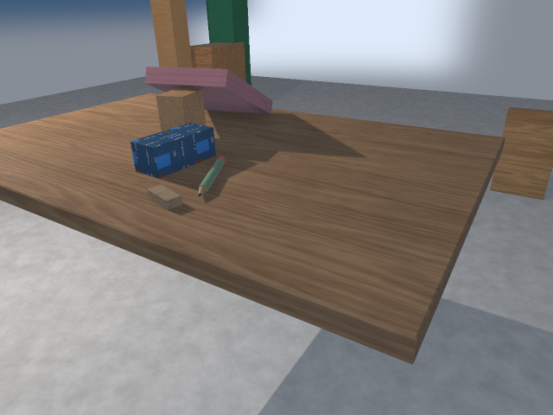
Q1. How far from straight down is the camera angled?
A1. 64°.

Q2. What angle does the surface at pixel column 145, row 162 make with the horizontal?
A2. 90°.

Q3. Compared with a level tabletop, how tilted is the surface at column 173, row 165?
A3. 90°.

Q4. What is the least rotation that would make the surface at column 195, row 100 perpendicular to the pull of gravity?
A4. 90°.

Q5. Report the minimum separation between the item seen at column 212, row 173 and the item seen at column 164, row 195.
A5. 23 millimeters.

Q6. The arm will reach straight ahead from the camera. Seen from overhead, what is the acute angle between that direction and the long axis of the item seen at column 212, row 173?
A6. 6°.

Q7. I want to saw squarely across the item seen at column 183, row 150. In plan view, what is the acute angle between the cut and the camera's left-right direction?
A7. 36°.

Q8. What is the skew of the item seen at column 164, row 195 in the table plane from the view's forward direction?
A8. 42°.

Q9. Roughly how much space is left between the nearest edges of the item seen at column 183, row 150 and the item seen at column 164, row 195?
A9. 58 millimeters.

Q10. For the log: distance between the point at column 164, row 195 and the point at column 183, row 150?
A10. 140 millimeters.

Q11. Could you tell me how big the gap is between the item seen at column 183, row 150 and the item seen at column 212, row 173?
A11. 32 millimeters.

